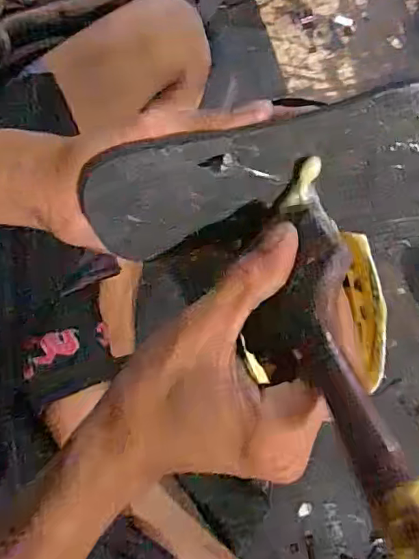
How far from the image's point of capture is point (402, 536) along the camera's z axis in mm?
176

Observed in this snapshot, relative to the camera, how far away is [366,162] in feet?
0.851

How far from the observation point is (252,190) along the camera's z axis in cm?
27.1

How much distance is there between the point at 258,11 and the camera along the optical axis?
67.4 centimetres

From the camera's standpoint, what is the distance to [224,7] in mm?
653

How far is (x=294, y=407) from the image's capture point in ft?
0.766

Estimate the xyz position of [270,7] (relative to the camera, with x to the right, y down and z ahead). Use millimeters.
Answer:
(85, -389, 673)

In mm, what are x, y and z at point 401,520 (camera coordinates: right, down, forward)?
(64, 77, 177)

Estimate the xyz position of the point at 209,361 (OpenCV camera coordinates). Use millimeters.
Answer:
(2, 35, 251)

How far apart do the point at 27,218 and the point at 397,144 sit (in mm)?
212

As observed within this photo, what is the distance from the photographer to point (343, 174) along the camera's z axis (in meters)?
0.265

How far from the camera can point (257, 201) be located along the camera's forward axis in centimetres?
27.6

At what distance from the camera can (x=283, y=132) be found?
9.86 inches

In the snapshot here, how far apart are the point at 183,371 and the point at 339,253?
0.298ft

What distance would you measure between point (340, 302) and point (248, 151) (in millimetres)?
88
